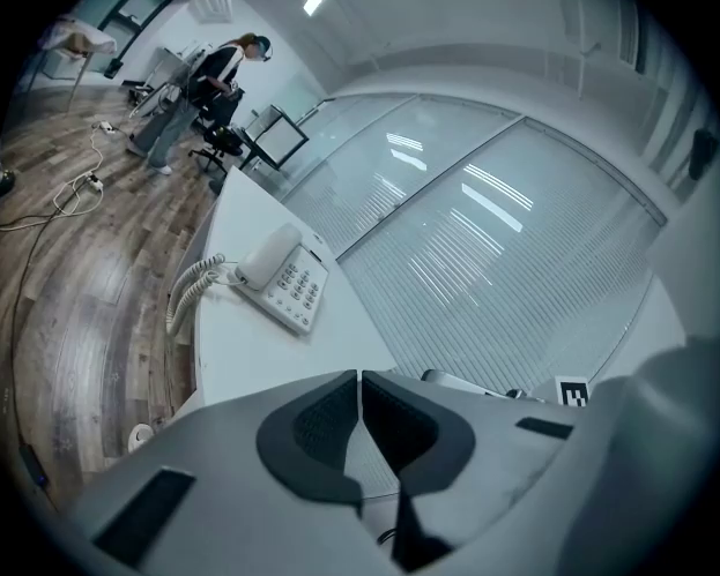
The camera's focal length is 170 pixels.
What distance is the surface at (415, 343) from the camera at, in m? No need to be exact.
0.63m
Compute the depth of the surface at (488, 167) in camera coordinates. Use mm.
665mm
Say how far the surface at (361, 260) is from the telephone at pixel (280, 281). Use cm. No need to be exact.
61cm
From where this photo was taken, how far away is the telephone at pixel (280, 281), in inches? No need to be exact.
12in
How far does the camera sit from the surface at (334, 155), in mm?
1349mm
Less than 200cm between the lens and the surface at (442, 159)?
Yes
